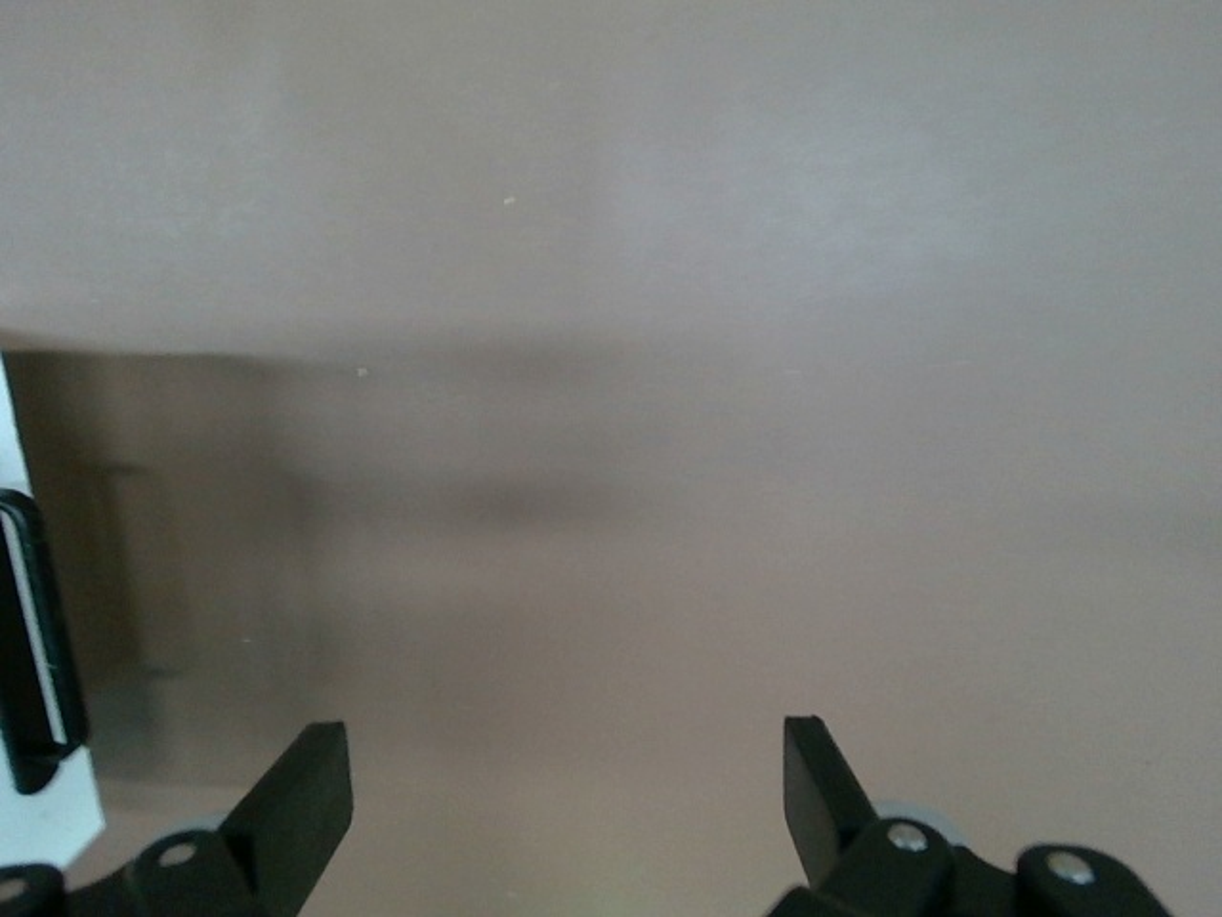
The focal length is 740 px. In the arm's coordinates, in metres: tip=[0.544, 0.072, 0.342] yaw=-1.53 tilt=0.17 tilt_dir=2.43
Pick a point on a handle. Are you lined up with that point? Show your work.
Handle: at (29, 639)
Spot straight below the gripper: (654, 427)
Error right in the picture ≈ -0.338 m
Error up in the picture ≈ -0.091 m
Picture right, in the arm's axes = (cos(yaw), sin(yaw)) = (cos(-1.53), sin(-1.53)) = (0.041, -0.999)
Picture up, in the arm's axes = (-sin(yaw), cos(yaw)) = (0.999, 0.041)
Move = error right × picture right + error up × picture up = -0.338 × (0.041, -0.999) + (-0.091) × (0.999, 0.041) = (-0.105, 0.334) m
New position = tip + move = (0.544, 0.072) + (-0.105, 0.334) = (0.439, 0.406) m
Length of the move = √((-0.105)² + 0.334²) = 0.350 m
Lined up (within 0.02 m)? 0.350 ≥ 0.02, so no
